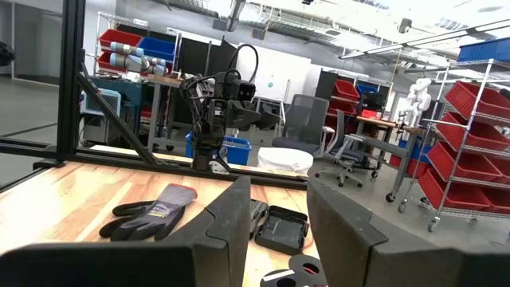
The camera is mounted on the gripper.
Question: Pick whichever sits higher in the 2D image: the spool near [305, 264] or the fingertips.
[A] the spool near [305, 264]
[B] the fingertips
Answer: [B]

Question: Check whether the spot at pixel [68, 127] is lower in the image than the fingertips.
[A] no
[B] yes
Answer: [A]

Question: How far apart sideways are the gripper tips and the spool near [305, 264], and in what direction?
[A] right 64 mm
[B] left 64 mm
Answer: [A]

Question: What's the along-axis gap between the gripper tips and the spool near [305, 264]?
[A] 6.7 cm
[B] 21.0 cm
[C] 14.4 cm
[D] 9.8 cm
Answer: [B]

